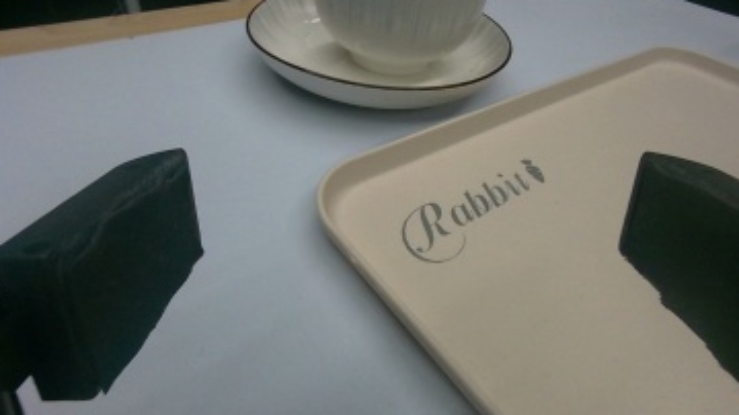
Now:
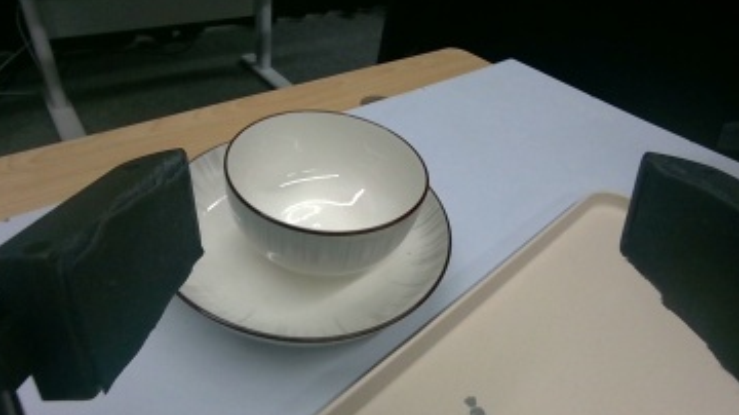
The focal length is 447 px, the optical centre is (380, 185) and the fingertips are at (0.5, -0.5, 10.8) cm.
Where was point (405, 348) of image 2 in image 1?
[461, 118]
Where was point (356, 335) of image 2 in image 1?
[422, 88]
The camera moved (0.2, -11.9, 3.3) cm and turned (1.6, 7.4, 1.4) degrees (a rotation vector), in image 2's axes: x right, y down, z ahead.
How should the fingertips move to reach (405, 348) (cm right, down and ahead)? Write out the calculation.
In image 1: (461, 118)
Lens distortion: small
With the camera's turn undone = (461, 118) rotated by (-1.6, -7.4, -1.4) degrees = (401, 130)
Disparity in y = 130 - 348 = -218 px
Pixels from centre = 130 - 185 = -55 px
Depth = (focal length * move down - pixels from centre * move ahead) / disparity = (447 * (-11.9) - (-55) * 3.3) / (-218) = (-5319.3 - (-181.5)) / (-218) = -5137.8 / (-218) = 23.6 cm
Right of the camera = (x - centre x) * depth / focal length = (405 - 380) * 23.6 / 447 = 1.3 cm
Down from the camera = (y - centre y) * depth / focal length = (348 - 185) * 23.6 / 447 = 8.6 cm
Offset = (right, down, depth) - fingertips = (1.3, 8.6, 23.6) - (0.5, -0.5, 10.8) = (0.8, 9.1, 12.8) cm
Between the fingers? no
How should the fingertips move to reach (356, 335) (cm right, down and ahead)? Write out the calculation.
In image 1: (422, 88)
Lens distortion: small
With the camera's turn undone = (422, 88) rotated by (-1.6, -7.4, -1.4) degrees = (362, 101)
Disparity in y = 101 - 335 = -234 px
Pixels from centre = 101 - 185 = -84 px
Depth = (focal length * move down - pixels from centre * move ahead) / disparity = (447 * (-11.9) - (-84) * 3.3) / (-234) = (-5319.3 - (-277.2)) / (-234) = -5042.1 / (-234) = 21.5 cm
Right of the camera = (x - centre x) * depth / focal length = (356 - 380) * 21.5 / 447 = -1.2 cm
Down from the camera = (y - centre y) * depth / focal length = (335 - 185) * 21.5 / 447 = 7.2 cm
Offset = (right, down, depth) - fingertips = (-1.2, 7.2, 21.5) - (0.5, -0.5, 10.8) = (-1.7, 7.7, 10.7) cm
Between the fingers? no
